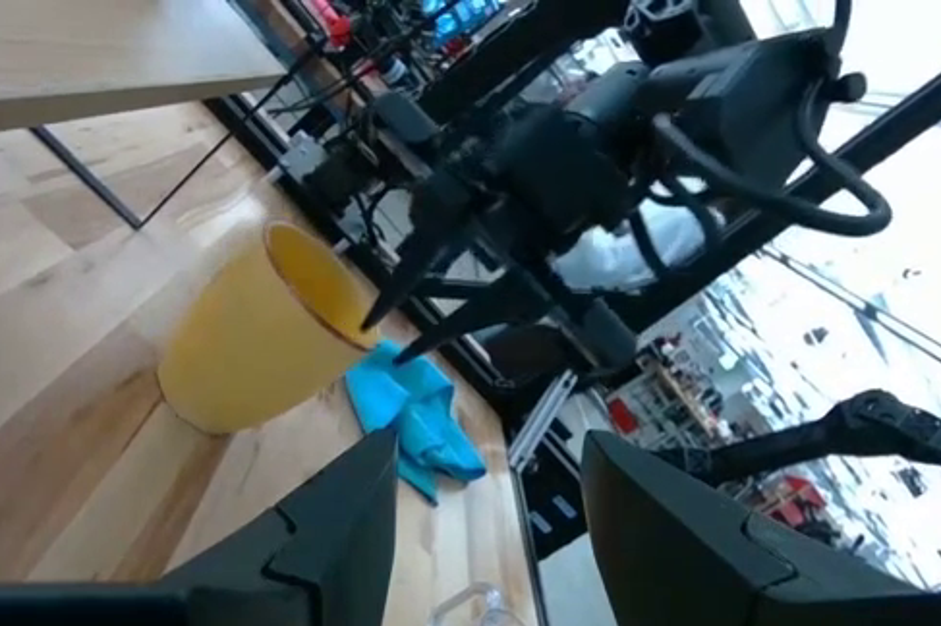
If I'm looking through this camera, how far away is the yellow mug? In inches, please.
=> About 11.4 inches from the camera.
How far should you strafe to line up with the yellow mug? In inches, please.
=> About 3.6 inches left.
